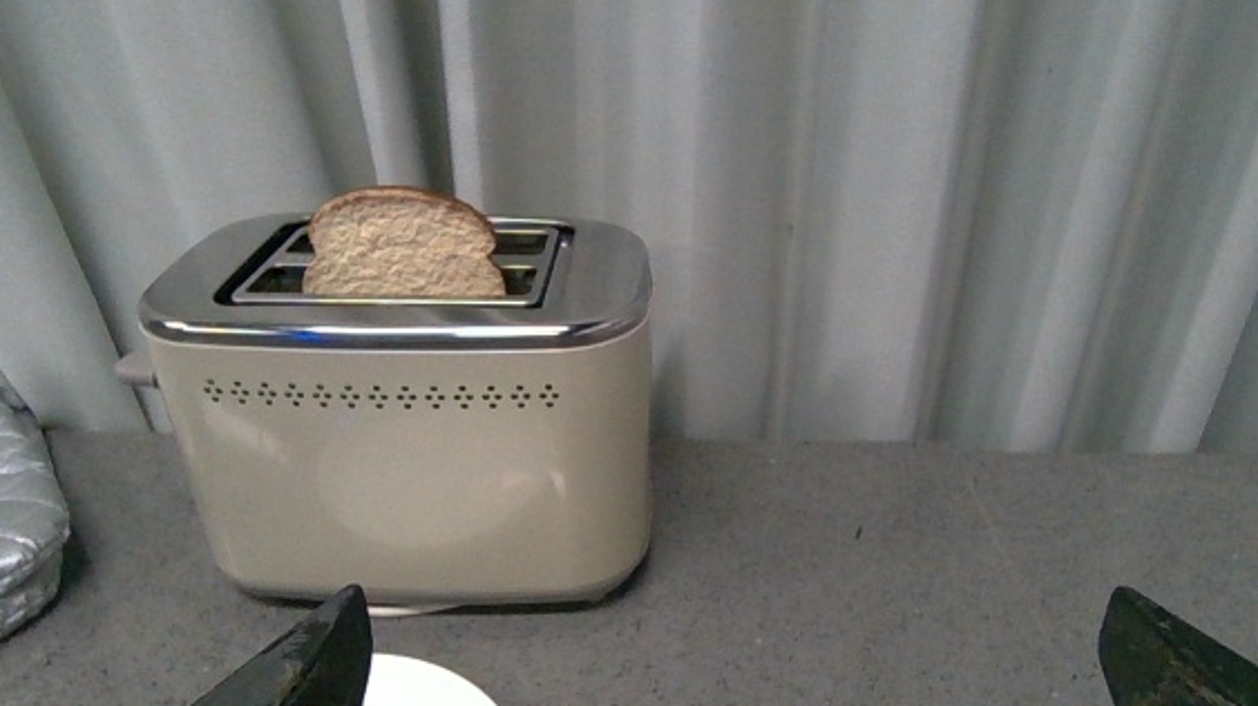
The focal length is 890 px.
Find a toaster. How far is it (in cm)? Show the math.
Position in the image: (432, 454)
Edge pixels: (167, 409), (648, 414)
Apparent span = √((648 - 167)² + (414 - 409)²) = 481 px
Physical span ≈ 23.7 cm
Depth = focal length × physical span / apparent span = 890 × 23.7 / 481 = 43.9 cm
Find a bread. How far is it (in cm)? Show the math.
Position in the image: (387, 242)
Edge pixels: (312, 243), (493, 240)
Apparent span = √((493 - 312)² + (243 - 240)²) = 181 px
Physical span ≈ 9.0 cm
Depth = focal length × physical span / apparent span = 890 × 9.0 / 181 = 44.3 cm
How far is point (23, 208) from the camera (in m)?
0.577
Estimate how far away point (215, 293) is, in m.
0.430
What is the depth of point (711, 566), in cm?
53.8
